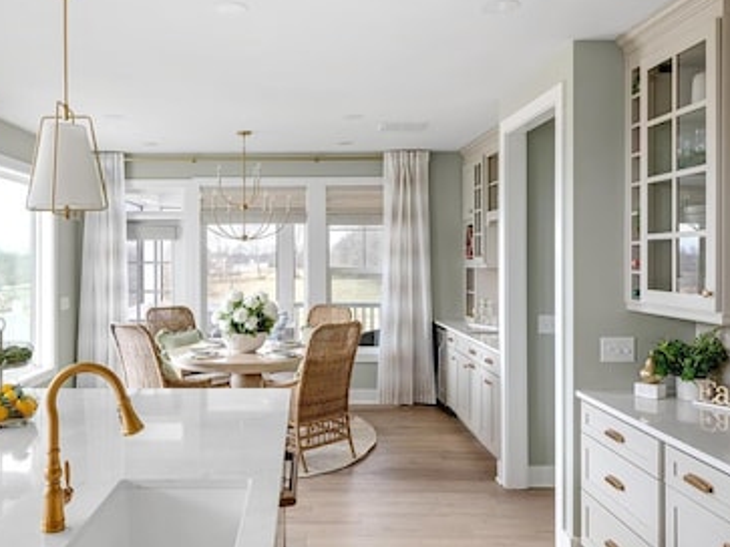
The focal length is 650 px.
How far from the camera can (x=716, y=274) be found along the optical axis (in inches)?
105

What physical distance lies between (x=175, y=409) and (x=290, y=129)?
342cm

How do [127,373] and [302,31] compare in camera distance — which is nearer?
[302,31]

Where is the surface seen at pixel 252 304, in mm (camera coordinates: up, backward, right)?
(-235, -4861, -862)

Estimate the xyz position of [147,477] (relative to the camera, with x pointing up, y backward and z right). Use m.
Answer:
(-0.55, -1.72, -0.59)

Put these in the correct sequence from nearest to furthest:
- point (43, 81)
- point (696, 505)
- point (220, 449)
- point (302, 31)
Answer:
1. point (220, 449)
2. point (696, 505)
3. point (302, 31)
4. point (43, 81)

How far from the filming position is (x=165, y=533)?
1.70 m

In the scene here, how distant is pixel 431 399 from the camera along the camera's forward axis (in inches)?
260

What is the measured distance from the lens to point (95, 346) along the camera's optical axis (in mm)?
6110

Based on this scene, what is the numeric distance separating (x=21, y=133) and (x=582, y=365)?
458 cm

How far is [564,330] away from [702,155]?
1.09 metres

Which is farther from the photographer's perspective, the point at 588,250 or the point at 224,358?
the point at 224,358

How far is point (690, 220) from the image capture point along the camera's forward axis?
9.43 feet

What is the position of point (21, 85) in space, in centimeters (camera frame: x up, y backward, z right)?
(117, -383, -213)

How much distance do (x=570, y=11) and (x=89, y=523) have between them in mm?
2719

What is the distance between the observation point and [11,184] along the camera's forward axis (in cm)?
518

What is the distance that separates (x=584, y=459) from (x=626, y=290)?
0.85 meters

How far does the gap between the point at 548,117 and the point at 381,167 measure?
300cm

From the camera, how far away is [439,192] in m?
6.75

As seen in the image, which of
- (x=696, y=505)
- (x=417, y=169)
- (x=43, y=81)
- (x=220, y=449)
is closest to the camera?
(x=220, y=449)

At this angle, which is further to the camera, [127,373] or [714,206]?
[127,373]

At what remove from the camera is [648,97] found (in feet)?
10.3

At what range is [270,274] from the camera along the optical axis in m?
6.70
